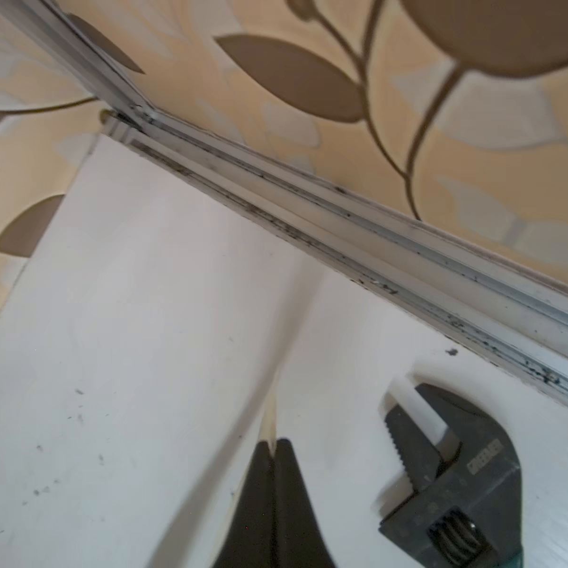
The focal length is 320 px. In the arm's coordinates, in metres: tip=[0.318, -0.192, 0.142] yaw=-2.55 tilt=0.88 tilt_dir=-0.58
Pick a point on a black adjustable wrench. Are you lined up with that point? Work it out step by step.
Black adjustable wrench: at (448, 482)
Going straight down, the gripper lands at: (353, 420)
Error right in the picture: about 0.050 m
Error up in the picture: about -0.026 m
Picture right, in the arm's axes = (cos(yaw), sin(yaw)) = (cos(-2.55), sin(-2.55)) = (-0.830, -0.558)
Picture up, in the arm's axes = (-sin(yaw), cos(yaw)) = (0.558, -0.830)
Move = error right * picture right + error up * picture up = 0.050 * (-0.830, -0.558) + (-0.026) * (0.558, -0.830) = (-0.056, -0.006) m
New position = tip + move = (0.318, -0.192) + (-0.056, -0.006) = (0.262, -0.198) m
Distance to move = sqrt((-0.056)^2 + (-0.006)^2) = 0.056 m
Lined up (within 0.02 m)? 0.056 >= 0.02, so no
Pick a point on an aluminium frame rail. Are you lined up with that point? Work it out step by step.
Aluminium frame rail: at (448, 275)
Going straight down, the gripper lands at: (353, 420)
Error right in the picture: about 0.072 m
Error up in the picture: about 0.095 m
Picture right, in the arm's axes = (cos(yaw), sin(yaw)) = (cos(-2.55), sin(-2.55)) = (-0.830, -0.558)
Picture up, in the arm's axes = (-sin(yaw), cos(yaw)) = (0.558, -0.830)
Move = error right * picture right + error up * picture up = 0.072 * (-0.830, -0.558) + 0.095 * (0.558, -0.830) = (-0.007, -0.119) m
New position = tip + move = (0.318, -0.192) + (-0.007, -0.119) = (0.311, -0.311) m
Distance to move = sqrt((-0.007)^2 + (-0.119)^2) = 0.119 m
Lined up (within 0.02 m)? 0.119 >= 0.02, so no
